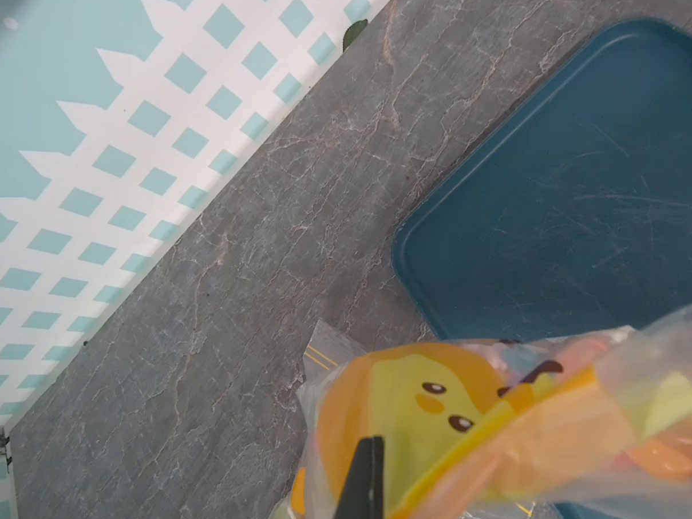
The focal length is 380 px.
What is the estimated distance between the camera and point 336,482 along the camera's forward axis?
103 mm

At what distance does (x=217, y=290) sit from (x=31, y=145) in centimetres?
21.2

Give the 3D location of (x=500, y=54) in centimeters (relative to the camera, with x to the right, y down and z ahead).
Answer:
(14.3, -17.7, 33.5)

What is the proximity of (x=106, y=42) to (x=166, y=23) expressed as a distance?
0.05 m

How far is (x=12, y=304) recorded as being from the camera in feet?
1.63

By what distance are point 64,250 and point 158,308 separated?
0.12 meters

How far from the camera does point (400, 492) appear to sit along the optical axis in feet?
0.25

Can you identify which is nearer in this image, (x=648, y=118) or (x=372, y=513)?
(x=372, y=513)

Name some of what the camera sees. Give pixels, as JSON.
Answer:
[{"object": "chick-printed yellow wrapper", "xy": [420, 406]}]

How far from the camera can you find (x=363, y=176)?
1.253ft

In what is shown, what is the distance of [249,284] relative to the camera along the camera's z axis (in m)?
0.43

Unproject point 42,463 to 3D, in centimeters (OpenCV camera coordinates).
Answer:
(-38.2, 24.2, 53.7)

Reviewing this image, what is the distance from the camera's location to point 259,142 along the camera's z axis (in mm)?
512

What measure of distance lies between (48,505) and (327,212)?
48.3 cm

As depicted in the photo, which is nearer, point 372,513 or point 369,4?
point 372,513

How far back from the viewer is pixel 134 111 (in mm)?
413

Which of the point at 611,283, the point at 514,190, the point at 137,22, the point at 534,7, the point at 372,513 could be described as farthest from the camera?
the point at 137,22

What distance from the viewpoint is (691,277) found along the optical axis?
0.756 ft
